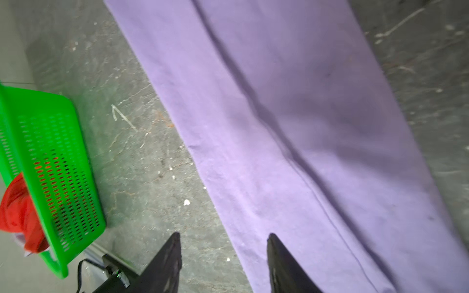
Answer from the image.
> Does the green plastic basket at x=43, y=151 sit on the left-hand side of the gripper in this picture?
Yep.
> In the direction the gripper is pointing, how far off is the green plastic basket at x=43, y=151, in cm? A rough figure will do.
19 centimeters.
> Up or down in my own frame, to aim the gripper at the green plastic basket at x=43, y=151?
Down.
